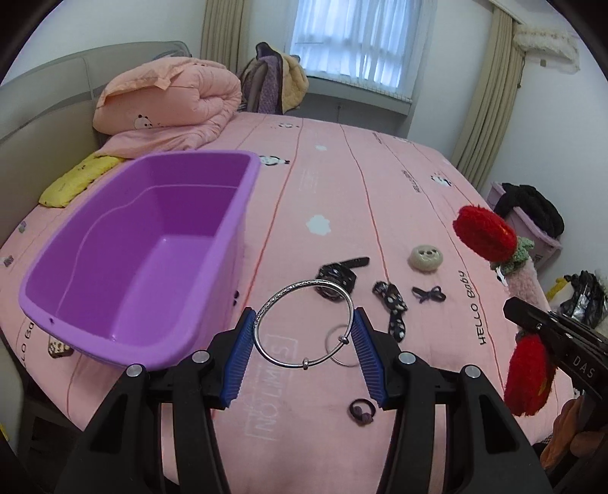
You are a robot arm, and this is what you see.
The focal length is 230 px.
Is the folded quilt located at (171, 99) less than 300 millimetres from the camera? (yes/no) No.
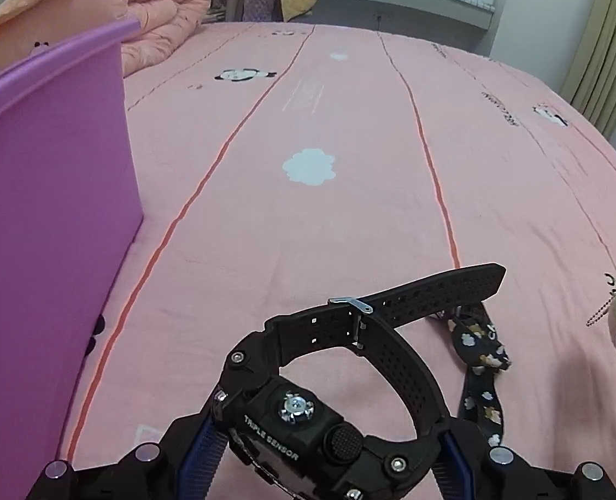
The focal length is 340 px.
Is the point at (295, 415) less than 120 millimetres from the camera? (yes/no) Yes.
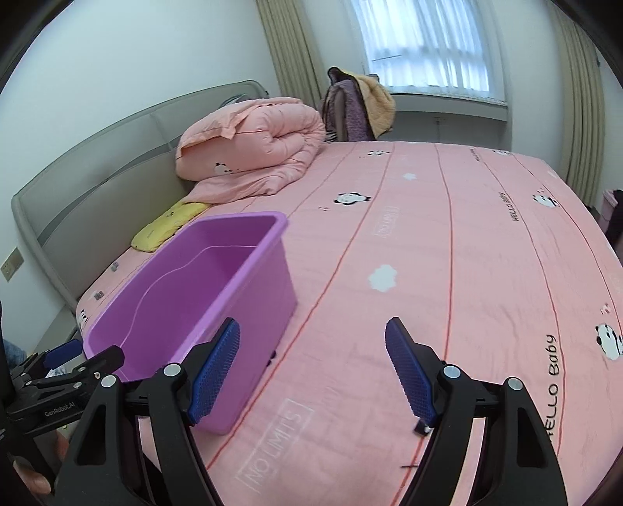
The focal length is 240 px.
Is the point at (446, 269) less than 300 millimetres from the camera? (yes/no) No.
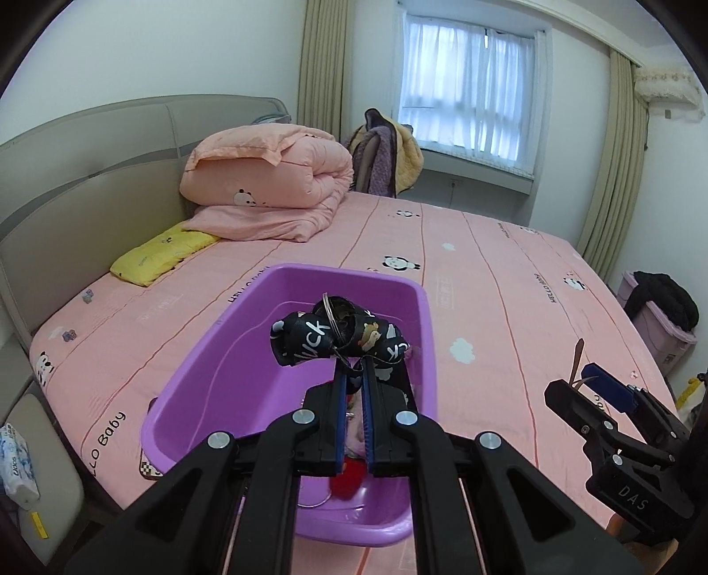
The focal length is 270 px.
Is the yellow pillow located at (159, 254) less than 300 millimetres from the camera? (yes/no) No.
